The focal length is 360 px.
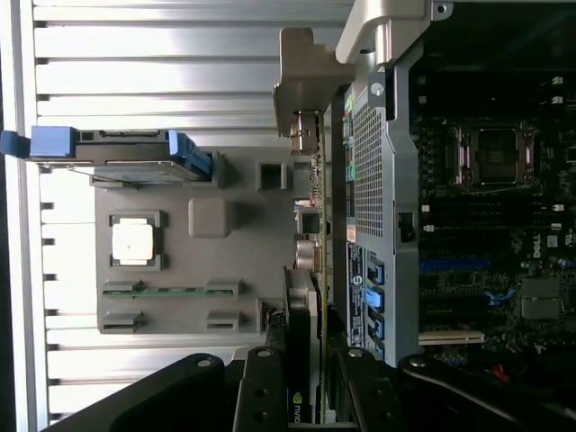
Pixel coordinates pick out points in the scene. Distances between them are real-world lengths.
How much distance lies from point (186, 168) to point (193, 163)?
1.9cm

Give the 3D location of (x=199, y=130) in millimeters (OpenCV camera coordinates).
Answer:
(-99, -100, 398)

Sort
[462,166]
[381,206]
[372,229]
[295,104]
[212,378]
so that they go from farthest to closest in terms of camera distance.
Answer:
[462,166], [372,229], [381,206], [295,104], [212,378]

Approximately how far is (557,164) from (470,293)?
17.5cm

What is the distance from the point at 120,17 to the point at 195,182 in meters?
0.211

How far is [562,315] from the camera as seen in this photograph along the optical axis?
1.297 feet

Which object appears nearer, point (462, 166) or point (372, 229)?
point (372, 229)

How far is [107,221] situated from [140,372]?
176 millimetres

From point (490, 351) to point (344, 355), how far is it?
365mm

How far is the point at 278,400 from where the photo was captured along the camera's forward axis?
0.081 m

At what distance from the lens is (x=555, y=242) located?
1.295 ft

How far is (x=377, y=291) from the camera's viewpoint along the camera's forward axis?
0.266m

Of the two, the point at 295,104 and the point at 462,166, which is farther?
the point at 462,166

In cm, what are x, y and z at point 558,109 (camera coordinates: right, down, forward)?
(30.1, -12.3, 38.8)

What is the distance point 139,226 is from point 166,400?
32.3 cm

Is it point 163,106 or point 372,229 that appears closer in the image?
point 372,229

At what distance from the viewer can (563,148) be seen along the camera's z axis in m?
0.391

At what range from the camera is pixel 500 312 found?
39.4cm

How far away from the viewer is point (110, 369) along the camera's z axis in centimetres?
40.3

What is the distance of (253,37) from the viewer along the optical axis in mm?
392

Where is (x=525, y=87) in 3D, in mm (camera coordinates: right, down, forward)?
(260, -145, 383)

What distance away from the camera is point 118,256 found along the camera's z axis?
0.377 metres

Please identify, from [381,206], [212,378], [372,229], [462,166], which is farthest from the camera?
[462,166]
